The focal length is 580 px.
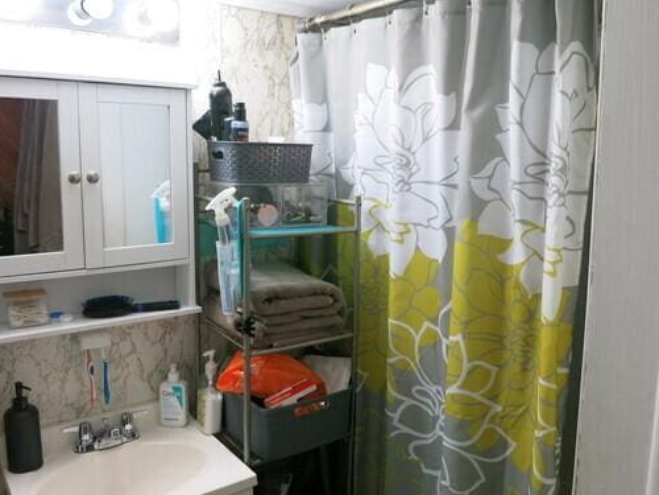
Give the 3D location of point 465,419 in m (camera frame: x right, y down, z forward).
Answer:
(0.38, 0.47, 1.58)

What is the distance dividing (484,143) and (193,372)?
122 centimetres

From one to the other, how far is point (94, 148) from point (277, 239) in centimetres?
73

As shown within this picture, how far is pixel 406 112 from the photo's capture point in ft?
5.54

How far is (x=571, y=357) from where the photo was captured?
4.73 feet

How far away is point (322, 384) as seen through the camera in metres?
1.87

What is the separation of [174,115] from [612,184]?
138 centimetres

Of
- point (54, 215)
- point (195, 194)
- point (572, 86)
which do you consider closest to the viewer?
point (572, 86)

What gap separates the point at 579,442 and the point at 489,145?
3.32 ft

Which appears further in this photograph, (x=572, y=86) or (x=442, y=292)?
(x=442, y=292)

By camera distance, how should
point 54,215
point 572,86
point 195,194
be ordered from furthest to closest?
point 195,194
point 54,215
point 572,86

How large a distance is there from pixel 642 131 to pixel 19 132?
1.45 meters

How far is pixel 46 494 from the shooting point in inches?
62.4

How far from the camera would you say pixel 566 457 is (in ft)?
5.24

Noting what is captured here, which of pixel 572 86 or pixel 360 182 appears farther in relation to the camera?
pixel 360 182

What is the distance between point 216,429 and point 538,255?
1.12 m

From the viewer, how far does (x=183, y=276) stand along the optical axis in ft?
5.97

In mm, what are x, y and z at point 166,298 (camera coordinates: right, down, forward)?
(-513, 162, 1867)

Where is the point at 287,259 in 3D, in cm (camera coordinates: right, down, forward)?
(-15, 4, 218)

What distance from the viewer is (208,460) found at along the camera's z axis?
1697mm

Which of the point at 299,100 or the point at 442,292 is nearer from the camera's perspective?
the point at 442,292

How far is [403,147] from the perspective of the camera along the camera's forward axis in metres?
1.70

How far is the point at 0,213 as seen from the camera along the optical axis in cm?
149
